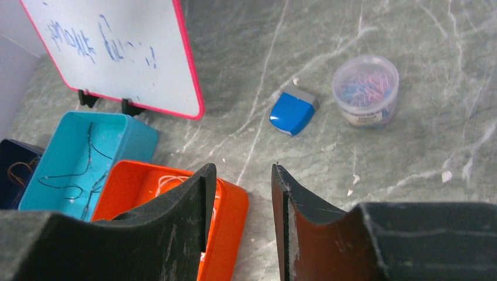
Would the gripper still be short of the orange tray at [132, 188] after advancing 6.1 inches in the direction it points? -> No
Please estimate how far the small blue block lies ahead of the gripper tips along its pointing axis. -> 5.5 inches
Does the orange tray appear on the left or right relative to the tool tip? -> Left
The small blue block right of the gripper? -> Yes
